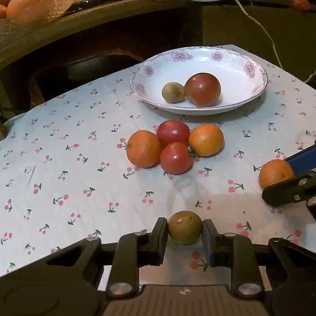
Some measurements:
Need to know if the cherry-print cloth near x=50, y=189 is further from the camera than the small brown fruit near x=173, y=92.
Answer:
no
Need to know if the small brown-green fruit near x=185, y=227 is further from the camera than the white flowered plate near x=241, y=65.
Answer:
no
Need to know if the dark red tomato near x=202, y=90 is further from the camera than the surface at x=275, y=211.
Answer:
yes
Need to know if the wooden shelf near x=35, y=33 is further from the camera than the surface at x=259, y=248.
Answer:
yes
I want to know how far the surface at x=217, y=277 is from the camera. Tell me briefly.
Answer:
From where the picture was taken, the surface at x=217, y=277 is about 0.136 m away.
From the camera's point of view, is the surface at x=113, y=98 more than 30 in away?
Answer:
no
